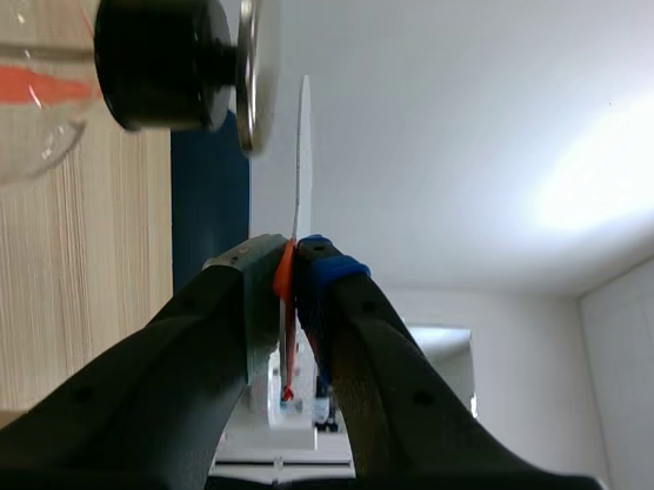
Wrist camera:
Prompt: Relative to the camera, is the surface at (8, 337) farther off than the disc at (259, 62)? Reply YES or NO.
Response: YES

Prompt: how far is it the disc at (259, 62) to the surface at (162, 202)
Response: 41 centimeters

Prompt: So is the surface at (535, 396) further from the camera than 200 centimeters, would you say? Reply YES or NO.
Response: YES

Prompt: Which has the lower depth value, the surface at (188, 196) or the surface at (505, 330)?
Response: the surface at (188, 196)

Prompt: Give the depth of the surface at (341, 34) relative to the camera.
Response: 113 centimeters

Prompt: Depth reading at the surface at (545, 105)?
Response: 132 centimeters

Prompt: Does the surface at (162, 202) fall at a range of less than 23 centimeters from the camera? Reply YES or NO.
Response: NO

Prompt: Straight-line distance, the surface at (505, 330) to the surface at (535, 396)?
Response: 40 centimeters

